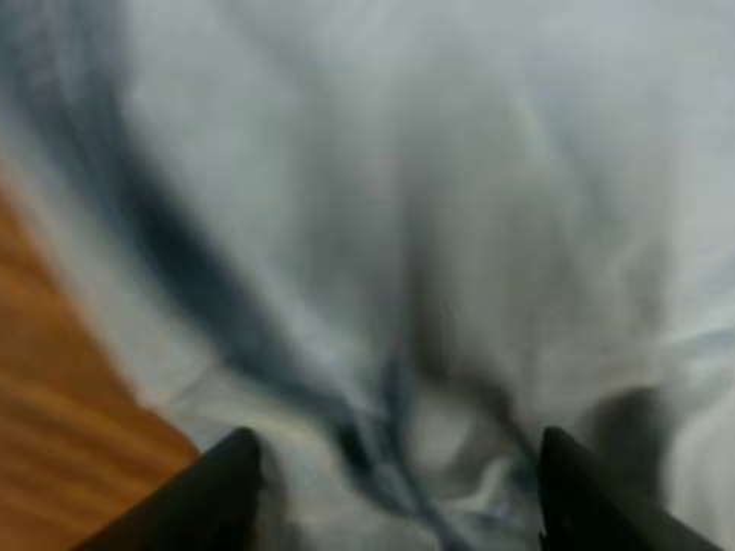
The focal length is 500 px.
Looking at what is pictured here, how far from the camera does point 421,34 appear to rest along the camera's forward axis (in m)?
0.078

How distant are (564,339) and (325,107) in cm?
6.3

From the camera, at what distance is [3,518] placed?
10.3cm

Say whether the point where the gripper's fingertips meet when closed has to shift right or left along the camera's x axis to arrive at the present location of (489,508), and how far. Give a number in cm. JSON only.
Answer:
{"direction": "right", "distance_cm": 2.1}

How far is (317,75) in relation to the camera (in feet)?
0.260

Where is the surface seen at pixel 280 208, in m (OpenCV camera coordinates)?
(-0.014, -0.011, 0.086)

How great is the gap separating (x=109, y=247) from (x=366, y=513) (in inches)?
2.93

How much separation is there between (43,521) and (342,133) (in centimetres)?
9.7

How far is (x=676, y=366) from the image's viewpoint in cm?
10.1

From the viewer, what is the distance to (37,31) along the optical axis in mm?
75

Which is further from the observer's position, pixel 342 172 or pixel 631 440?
pixel 631 440

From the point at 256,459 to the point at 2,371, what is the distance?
0.047 metres

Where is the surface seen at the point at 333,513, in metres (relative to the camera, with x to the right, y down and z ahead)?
(-0.007, 0.051, 0.108)

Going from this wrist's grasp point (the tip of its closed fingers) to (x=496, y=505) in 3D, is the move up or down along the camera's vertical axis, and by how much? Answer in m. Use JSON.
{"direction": "down", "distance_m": 0.018}

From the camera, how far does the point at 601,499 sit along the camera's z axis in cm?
6.5

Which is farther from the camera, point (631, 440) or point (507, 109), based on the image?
point (631, 440)

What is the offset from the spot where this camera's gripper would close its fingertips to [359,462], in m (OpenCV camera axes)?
(-0.008, 0.005, 0.009)

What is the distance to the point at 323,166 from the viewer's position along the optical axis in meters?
0.084

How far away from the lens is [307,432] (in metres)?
0.100

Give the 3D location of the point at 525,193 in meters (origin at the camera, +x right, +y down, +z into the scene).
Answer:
(0.029, -0.015, 0.087)

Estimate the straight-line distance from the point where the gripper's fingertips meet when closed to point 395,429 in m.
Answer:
0.007

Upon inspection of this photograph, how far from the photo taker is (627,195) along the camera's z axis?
8.9 cm

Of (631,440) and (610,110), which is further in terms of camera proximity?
(631,440)

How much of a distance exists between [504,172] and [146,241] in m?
0.062
